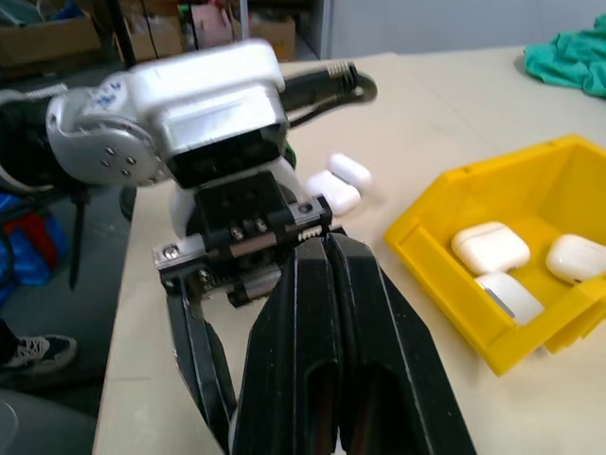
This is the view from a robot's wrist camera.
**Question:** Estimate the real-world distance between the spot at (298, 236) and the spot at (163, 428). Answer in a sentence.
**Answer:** Taking depth into account, the spot at (298, 236) and the spot at (163, 428) are 15.3 cm apart.

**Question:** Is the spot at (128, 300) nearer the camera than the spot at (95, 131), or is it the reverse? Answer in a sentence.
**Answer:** Of the spot at (95, 131) and the spot at (128, 300), the one nearer the lens is the spot at (95, 131).

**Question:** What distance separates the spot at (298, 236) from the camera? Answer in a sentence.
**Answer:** The image puts the spot at (298, 236) at a depth of 14.7 cm.

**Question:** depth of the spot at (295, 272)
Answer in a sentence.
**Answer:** The distance from the camera to the spot at (295, 272) is 7.2 cm.

